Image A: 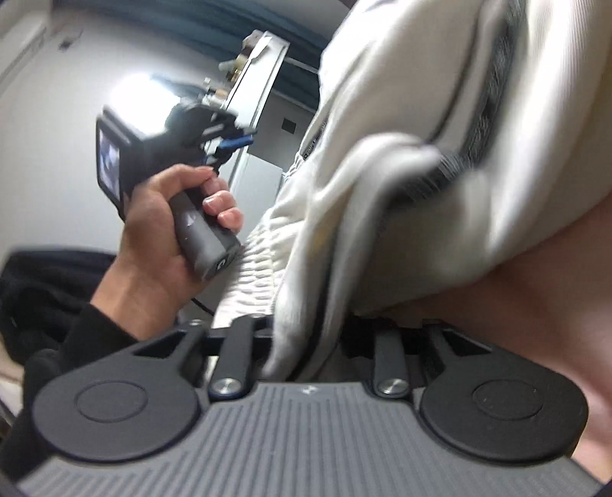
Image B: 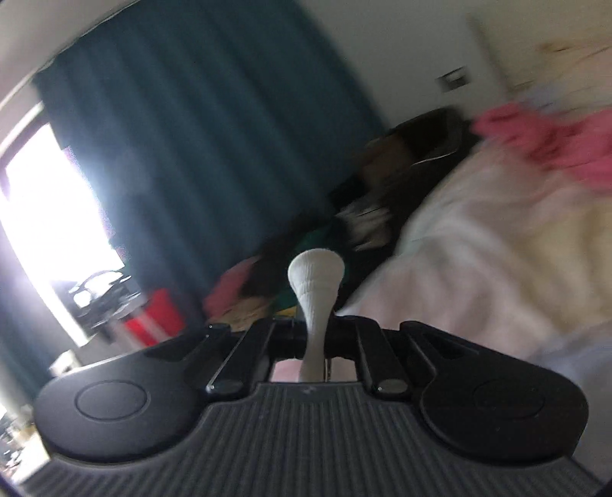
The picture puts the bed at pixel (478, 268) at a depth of 0.40 metres.
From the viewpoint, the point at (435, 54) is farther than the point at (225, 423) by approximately 1.06 metres.
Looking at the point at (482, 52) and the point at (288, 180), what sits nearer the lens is the point at (482, 52).
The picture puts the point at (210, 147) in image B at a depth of 1.40 metres.
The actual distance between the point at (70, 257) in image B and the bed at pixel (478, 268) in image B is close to 1.99 metres.
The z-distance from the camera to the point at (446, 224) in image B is 0.52 metres.
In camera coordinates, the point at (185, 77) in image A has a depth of 1.62 metres.
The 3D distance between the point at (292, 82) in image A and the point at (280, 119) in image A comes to 0.32 metres.
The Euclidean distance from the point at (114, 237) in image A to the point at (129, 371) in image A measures 1.63 metres.
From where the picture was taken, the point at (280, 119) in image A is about 1.88 metres away.
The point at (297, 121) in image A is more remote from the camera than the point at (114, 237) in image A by 0.62 metres.
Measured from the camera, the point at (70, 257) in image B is 1.30 metres away.
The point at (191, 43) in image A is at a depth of 1.38 metres.
